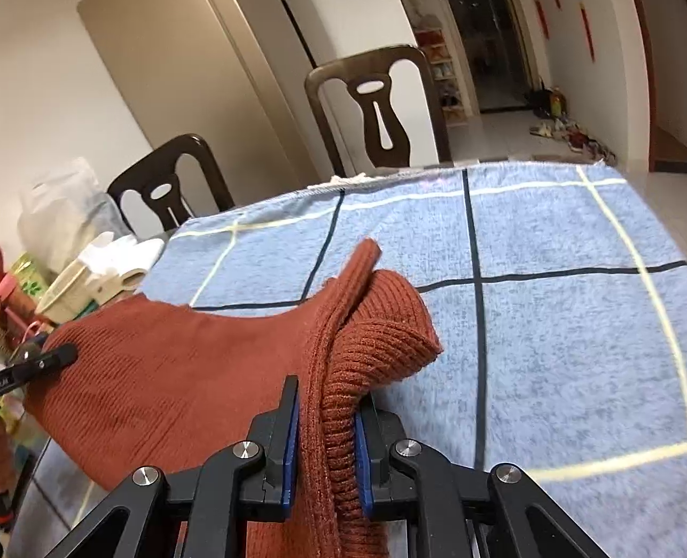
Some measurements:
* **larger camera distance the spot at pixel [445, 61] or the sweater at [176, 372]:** the spot at pixel [445, 61]
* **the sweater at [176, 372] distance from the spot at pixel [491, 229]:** 312 millimetres
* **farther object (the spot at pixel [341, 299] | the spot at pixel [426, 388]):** the spot at pixel [426, 388]
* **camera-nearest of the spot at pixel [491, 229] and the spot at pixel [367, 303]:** the spot at pixel [367, 303]
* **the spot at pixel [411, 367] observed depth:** 107 millimetres
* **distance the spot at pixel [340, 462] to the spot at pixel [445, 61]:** 3194 millimetres
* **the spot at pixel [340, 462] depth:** 86 millimetres
